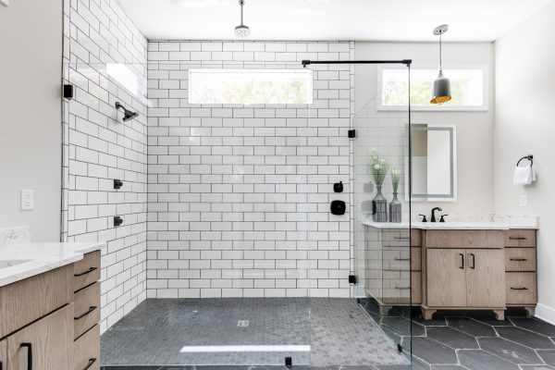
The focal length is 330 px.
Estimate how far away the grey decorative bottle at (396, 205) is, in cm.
255.3
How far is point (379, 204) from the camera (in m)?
2.809
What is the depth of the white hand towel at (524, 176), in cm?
308.0
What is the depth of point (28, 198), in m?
1.884
